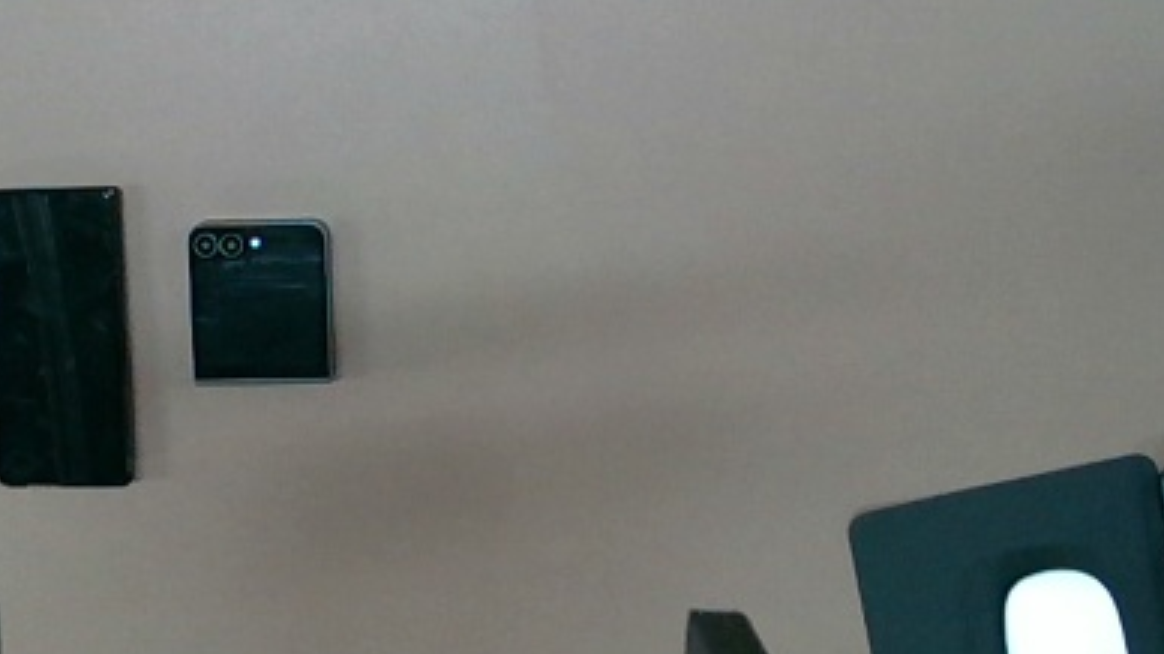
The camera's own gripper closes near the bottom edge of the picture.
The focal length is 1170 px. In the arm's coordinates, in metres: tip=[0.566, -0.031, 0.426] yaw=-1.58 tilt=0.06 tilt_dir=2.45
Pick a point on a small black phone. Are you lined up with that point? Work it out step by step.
Small black phone: pixel (262, 271)
Spot straight below the gripper: (434, 202)
Offset right in the picture ~ -0.089 m
Offset up in the picture ~ -0.034 m
Picture right, in the arm's axes = (cos(yaw), sin(yaw)) = (cos(-1.58), sin(-1.58)) = (-0.009, -1.000)
Picture up, in the arm's axes = (-sin(yaw), cos(yaw)) = (1.000, -0.009)
Move = offset right * picture right + offset up * picture up = -0.089 * (-0.009, -1.000) + (-0.034) * (1.000, -0.009) = (-0.033, 0.089) m
New position = tip + move = (0.566, -0.031) + (-0.033, 0.089) = (0.533, 0.058) m
Length of the move = sqrt((-0.033)**2 + 0.089**2) = 0.095 m
Lined up (within 0.02 m)? 0.095 >= 0.02, so no
